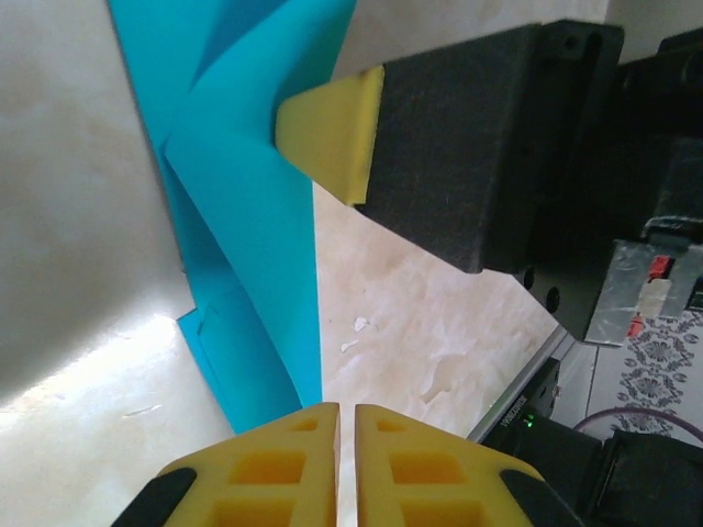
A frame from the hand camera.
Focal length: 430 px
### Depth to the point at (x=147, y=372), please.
~11.7 cm.

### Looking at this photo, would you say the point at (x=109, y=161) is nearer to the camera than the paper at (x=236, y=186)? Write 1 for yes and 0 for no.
1

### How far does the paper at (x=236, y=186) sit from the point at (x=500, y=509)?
~10.0 cm.

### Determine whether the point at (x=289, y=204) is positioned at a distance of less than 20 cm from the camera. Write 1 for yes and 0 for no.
1

